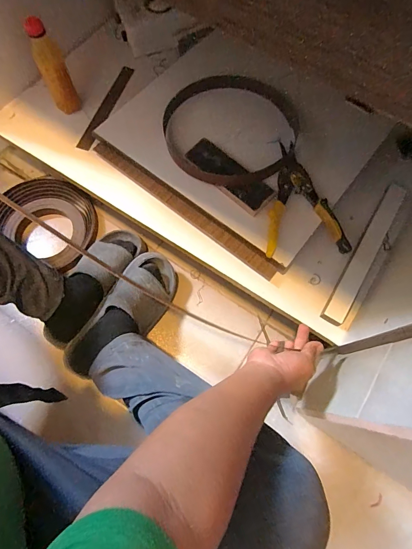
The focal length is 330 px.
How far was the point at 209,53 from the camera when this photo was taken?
2.232 ft

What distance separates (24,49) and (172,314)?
70.3cm

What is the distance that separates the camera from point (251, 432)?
0.333 meters

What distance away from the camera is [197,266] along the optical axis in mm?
745

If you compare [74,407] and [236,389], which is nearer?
[236,389]

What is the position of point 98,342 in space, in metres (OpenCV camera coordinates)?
(-0.200, 0.126, 0.611)

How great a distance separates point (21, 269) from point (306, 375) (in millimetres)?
473

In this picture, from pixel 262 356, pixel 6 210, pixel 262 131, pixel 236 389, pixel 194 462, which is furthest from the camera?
pixel 6 210

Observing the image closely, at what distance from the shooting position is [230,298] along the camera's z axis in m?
0.735

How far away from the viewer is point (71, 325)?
25.53 inches

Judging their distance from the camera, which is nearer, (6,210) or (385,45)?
(385,45)

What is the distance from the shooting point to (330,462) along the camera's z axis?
0.632 metres

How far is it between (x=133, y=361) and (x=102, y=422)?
0.202 m

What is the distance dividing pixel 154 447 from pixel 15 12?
873 millimetres

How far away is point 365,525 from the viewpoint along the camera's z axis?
0.597 metres

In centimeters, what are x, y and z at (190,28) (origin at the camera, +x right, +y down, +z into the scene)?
(-3.5, -55.3, 73.3)

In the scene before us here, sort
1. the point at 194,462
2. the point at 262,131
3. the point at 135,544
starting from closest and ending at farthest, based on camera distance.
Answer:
the point at 135,544
the point at 194,462
the point at 262,131

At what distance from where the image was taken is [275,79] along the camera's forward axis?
0.691 m

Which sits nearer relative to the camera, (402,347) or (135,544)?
(135,544)

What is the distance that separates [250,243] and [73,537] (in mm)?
461

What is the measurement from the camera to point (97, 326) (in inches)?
24.39

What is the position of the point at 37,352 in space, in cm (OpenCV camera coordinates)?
(-36.0, 16.7, 69.7)

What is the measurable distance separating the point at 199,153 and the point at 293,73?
0.952 feet
